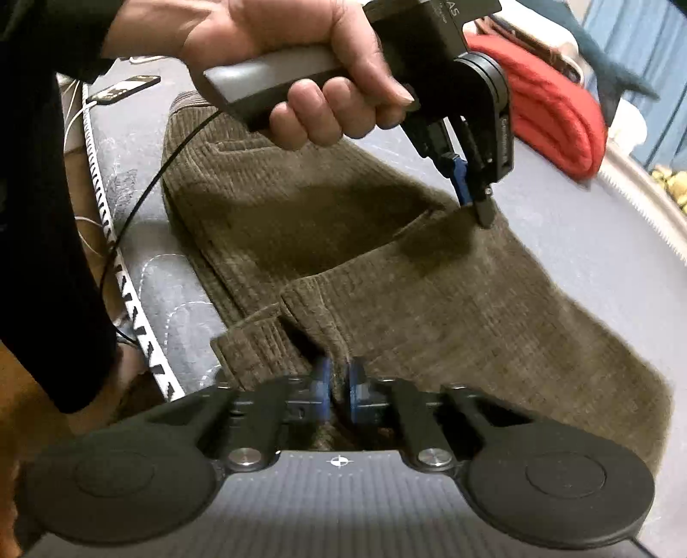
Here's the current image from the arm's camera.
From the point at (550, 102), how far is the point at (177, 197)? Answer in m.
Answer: 0.900
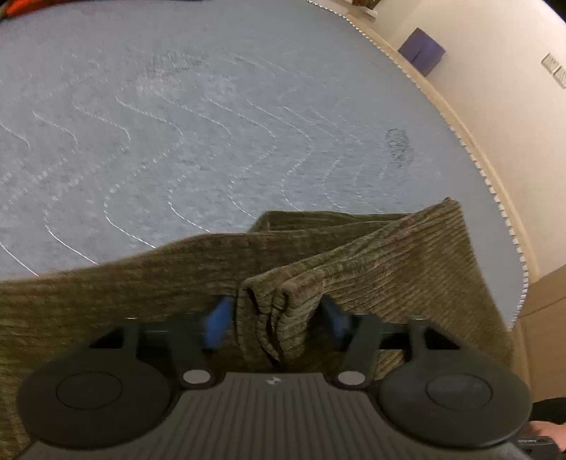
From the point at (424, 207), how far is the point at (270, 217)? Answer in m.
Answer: 0.286
